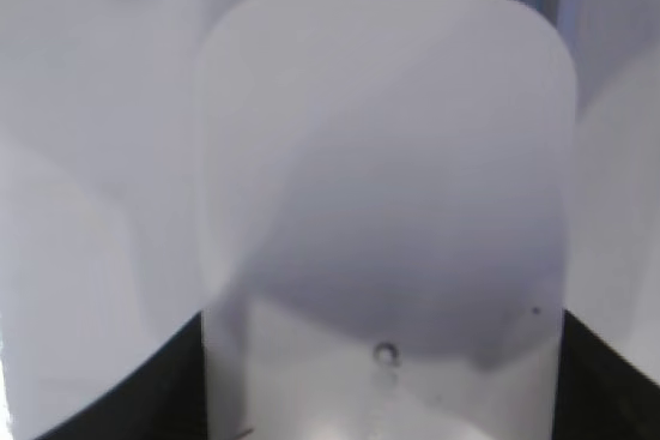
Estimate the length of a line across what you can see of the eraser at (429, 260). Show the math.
Real span ≈ 5.5 cm
Opposite edges: (234, 260), (564, 260)
Span in the image = 564 - 234 = 330 px
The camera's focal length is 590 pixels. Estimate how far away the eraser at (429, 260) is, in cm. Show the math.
Depth = focal length × real span / span in the image = 590 × 5.5 / 330 = 9.8 cm
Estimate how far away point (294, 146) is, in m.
0.092
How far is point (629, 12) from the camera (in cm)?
14.6
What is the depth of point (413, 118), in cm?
9.2
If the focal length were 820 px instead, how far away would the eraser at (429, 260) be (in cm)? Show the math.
Depth = focal length × real span / span in the image = 820 × 5.5 / 330 = 13.7 cm
